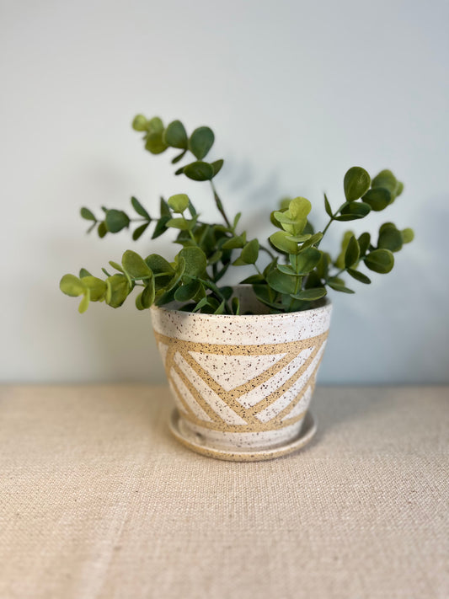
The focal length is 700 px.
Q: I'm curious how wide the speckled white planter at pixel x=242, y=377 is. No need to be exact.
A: Roughly 12 centimetres.
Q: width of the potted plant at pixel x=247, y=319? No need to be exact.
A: Roughly 24 centimetres.
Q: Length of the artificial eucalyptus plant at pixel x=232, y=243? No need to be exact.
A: Roughly 25 centimetres.
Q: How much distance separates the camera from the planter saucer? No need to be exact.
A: Roughly 51 centimetres.
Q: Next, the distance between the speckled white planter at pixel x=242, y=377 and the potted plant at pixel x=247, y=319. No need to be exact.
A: Roughly 4 centimetres.
